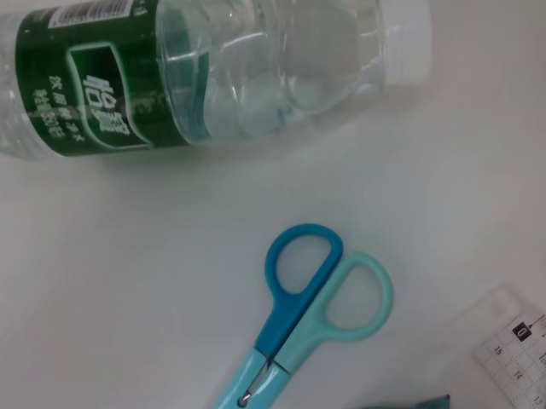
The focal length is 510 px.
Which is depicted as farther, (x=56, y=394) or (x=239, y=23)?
(x=56, y=394)

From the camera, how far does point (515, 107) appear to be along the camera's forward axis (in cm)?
21.1

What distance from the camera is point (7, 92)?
19.2cm

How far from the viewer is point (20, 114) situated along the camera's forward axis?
193mm

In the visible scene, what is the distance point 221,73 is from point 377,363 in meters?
0.12

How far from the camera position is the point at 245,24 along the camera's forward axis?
0.18 m

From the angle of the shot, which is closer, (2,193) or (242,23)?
(242,23)

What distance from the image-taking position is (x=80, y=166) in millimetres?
237

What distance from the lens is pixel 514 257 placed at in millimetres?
196

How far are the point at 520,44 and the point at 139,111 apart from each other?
0.519 ft

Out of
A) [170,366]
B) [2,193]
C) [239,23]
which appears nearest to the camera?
[239,23]

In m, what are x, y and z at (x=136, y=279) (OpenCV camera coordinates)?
(-0.060, 0.031, 0.218)

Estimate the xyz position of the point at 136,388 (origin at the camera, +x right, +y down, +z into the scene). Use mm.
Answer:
(-56, 73, 206)

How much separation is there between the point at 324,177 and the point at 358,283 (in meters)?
0.05

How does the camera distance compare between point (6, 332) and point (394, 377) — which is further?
point (6, 332)

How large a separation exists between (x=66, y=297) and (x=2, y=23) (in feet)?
0.37

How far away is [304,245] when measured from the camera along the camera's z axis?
210 millimetres

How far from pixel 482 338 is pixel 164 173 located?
145 millimetres

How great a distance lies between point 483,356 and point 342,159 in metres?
0.09

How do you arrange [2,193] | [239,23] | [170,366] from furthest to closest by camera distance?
[2,193], [170,366], [239,23]

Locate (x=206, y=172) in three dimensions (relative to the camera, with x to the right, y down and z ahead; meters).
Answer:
(-0.032, -0.015, 0.226)

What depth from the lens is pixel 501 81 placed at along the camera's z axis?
0.22 m

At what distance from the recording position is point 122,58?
181 millimetres
